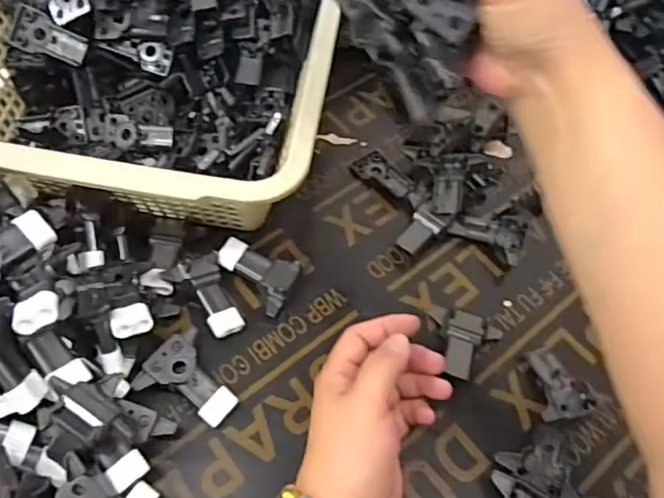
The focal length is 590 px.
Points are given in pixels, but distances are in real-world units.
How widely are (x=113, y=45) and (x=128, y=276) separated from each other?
216 millimetres

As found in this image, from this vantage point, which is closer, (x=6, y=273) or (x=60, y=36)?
(x=6, y=273)

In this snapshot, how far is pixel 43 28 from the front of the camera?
47.5 centimetres

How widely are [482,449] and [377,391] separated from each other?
0.404 ft

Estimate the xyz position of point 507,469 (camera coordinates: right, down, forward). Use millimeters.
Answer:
(119, 150, 402)

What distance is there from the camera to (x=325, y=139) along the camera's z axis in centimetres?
56.4

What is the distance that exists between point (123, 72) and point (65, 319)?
0.789 ft

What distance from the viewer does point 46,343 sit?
35.9 cm

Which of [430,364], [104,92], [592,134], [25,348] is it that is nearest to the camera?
[592,134]

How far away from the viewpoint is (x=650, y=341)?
0.932 ft

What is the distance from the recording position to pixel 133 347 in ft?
1.317

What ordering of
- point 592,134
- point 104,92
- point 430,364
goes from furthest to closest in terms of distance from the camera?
point 104,92, point 430,364, point 592,134

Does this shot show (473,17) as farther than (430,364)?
No

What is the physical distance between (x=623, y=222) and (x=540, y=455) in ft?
0.655

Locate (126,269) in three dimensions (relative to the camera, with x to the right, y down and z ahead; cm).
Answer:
(-14.6, 1.5, 41.5)

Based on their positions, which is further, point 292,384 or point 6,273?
point 292,384

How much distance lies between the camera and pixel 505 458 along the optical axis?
405 mm

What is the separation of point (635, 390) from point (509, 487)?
5.24 inches

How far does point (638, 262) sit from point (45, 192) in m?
0.421

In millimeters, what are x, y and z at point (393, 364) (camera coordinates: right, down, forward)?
(38, 71, 359)

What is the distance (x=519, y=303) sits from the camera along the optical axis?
488 millimetres

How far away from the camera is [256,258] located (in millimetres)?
470

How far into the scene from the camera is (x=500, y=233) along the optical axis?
1.680 ft
